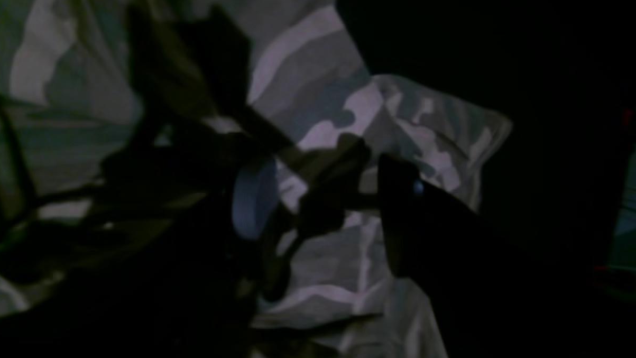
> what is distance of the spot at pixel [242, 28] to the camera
around 13.7 cm
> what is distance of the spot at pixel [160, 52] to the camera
around 12.5 cm
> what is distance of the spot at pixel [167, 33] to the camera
around 12.5 cm
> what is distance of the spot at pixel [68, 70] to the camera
around 11.2 cm
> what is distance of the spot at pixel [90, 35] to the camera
around 11.1 cm
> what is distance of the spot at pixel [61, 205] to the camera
around 11.6 cm
